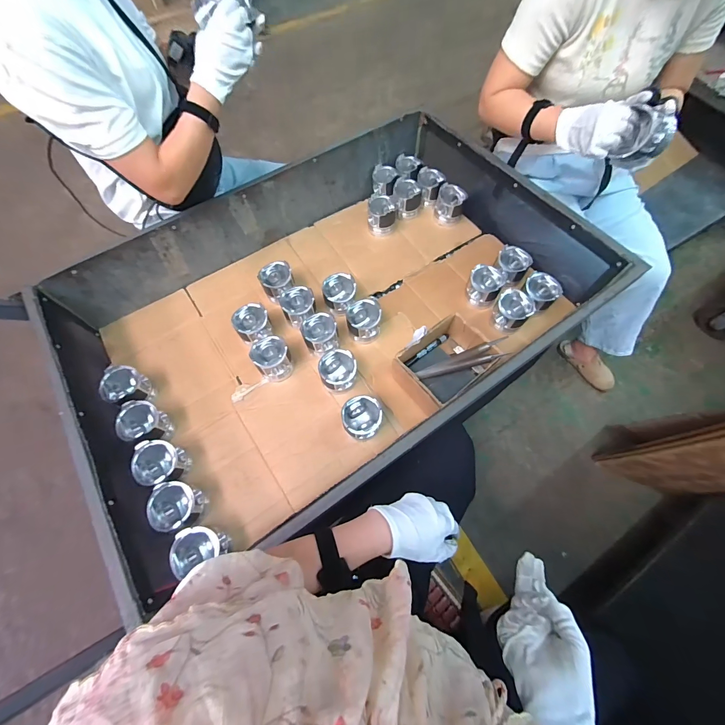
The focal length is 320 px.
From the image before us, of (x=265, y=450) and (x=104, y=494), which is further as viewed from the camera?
(x=265, y=450)

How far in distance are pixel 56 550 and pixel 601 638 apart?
5.170 feet

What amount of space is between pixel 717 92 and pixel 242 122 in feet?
8.011

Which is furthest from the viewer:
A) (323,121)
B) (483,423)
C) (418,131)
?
(323,121)

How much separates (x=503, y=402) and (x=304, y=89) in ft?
7.798

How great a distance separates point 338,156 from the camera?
879mm

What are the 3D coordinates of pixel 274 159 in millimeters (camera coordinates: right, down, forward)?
(-509, -1178, 1880)

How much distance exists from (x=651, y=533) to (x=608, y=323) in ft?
2.057

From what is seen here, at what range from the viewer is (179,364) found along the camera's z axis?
0.778 m

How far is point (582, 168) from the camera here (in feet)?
2.649

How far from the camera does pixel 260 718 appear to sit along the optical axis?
5.56 inches

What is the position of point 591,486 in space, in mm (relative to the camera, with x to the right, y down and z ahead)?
(758, 411, 1072)

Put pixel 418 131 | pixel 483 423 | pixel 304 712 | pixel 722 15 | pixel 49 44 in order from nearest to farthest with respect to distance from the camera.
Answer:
pixel 304 712 → pixel 49 44 → pixel 722 15 → pixel 418 131 → pixel 483 423

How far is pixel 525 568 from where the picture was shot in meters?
0.419

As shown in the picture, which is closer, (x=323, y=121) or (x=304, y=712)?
(x=304, y=712)

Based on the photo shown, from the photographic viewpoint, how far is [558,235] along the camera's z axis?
79.3 cm

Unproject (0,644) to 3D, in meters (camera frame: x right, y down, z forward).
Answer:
(-1.051, 0.820, 0.942)

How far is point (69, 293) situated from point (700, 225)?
7.145 feet

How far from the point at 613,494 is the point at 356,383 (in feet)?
3.156

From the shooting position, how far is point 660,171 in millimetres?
1424

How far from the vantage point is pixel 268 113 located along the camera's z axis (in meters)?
2.129

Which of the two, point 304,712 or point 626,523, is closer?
point 304,712

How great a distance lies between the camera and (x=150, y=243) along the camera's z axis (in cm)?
78.7
